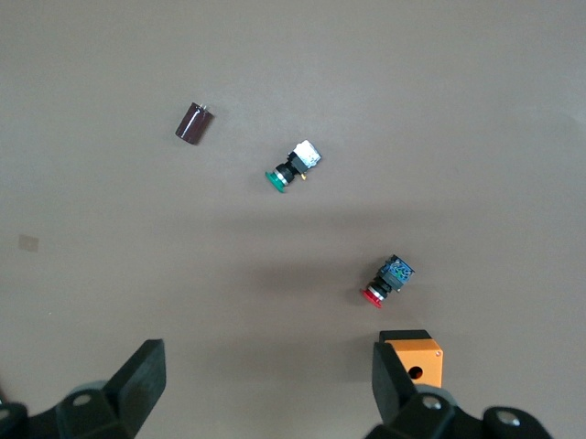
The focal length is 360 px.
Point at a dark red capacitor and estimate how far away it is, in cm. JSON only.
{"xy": [192, 127], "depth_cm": 48.7}
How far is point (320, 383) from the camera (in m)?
0.581
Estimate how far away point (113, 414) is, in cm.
10.9
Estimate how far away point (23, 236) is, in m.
0.538
